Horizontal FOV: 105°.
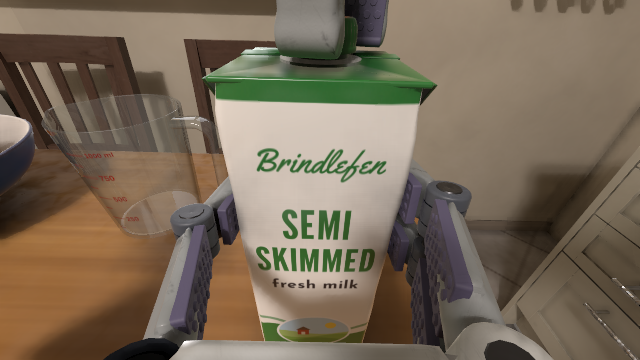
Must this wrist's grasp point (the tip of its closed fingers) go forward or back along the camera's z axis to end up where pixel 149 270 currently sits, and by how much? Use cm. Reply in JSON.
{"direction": "forward", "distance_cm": 13.9}

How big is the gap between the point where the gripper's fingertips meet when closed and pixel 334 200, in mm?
36

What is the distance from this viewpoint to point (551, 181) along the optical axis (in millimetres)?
1216

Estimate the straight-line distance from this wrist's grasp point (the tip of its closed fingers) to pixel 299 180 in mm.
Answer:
42

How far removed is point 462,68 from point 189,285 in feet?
3.701

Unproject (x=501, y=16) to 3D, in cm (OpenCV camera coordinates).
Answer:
(61.4, -55.3, 83.7)

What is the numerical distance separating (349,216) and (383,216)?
14mm

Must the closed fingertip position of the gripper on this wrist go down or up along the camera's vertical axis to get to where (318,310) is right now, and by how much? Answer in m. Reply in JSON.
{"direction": "down", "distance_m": 0.067}

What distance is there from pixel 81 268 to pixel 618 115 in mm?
1718

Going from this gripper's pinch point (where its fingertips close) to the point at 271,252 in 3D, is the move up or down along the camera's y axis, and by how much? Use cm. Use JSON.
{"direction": "down", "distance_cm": 2.6}

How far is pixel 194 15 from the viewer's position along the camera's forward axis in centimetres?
84.3

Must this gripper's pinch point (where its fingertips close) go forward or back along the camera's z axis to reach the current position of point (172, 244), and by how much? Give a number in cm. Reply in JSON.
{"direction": "forward", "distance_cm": 16.9}

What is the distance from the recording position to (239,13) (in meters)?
0.838

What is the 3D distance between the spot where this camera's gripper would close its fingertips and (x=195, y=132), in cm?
112.0

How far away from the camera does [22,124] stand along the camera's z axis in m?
0.360

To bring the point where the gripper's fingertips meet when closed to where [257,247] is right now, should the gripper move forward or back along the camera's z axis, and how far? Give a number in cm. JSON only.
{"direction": "back", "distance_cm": 1.9}

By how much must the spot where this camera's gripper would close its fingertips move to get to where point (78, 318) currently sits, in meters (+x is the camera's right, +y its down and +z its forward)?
(-0.220, 0.120, 0.096)

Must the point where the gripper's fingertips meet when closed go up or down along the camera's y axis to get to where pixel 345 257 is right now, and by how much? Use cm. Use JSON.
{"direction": "down", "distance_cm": 2.9}

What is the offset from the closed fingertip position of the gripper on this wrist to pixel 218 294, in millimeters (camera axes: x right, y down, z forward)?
(-101, 108, 119)

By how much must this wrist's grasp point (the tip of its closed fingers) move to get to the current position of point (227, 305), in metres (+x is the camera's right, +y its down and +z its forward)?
(-0.088, 0.115, 0.110)
